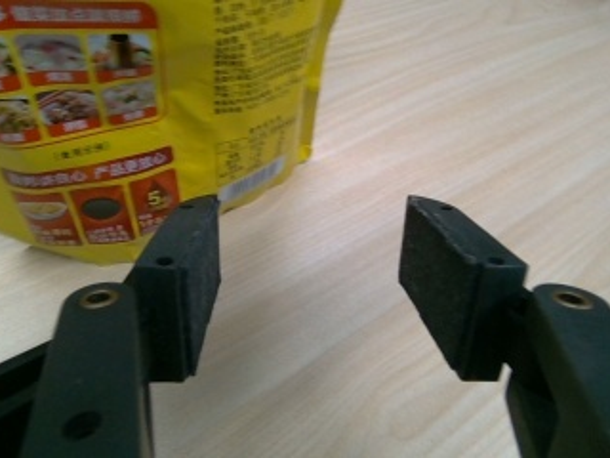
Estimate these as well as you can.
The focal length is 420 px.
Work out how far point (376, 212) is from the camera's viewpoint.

~19.5 cm

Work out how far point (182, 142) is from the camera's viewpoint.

~13.3 cm

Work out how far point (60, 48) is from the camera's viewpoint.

~9.7 cm

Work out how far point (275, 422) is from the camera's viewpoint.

~13.3 cm

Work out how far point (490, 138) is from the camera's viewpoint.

~24.4 cm

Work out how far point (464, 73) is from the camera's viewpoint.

~28.4 cm

